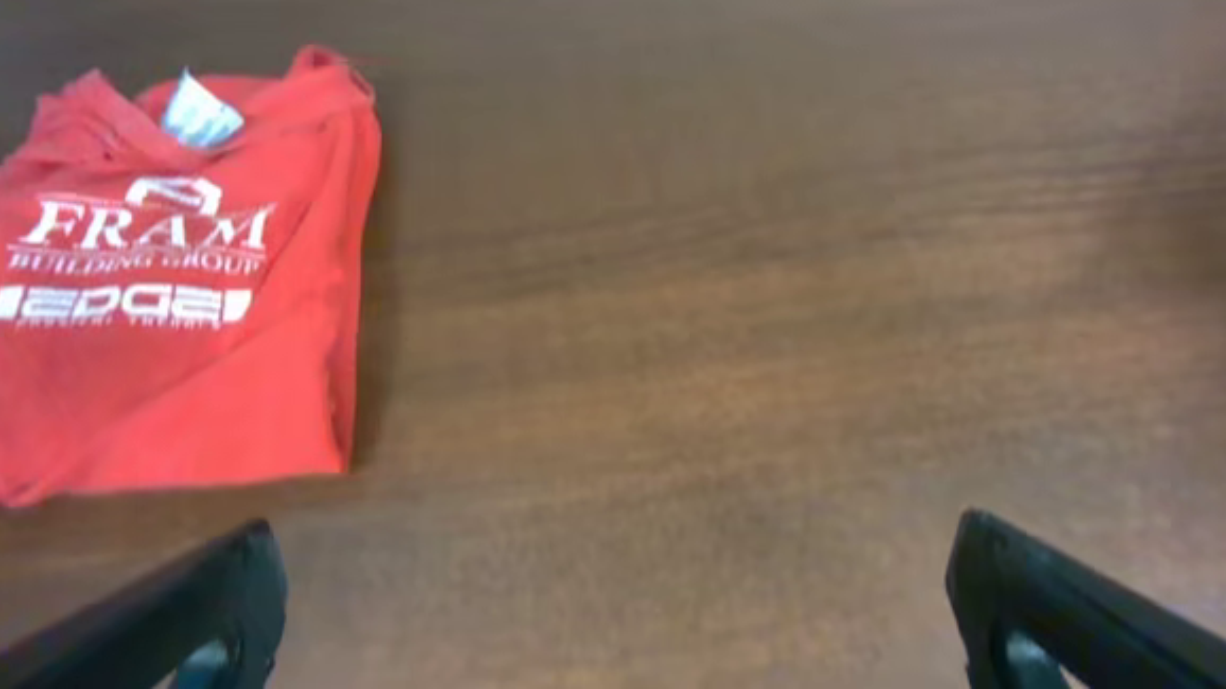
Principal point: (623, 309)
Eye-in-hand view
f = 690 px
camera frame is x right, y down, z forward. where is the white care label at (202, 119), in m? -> -0.204, -0.092, 0.332
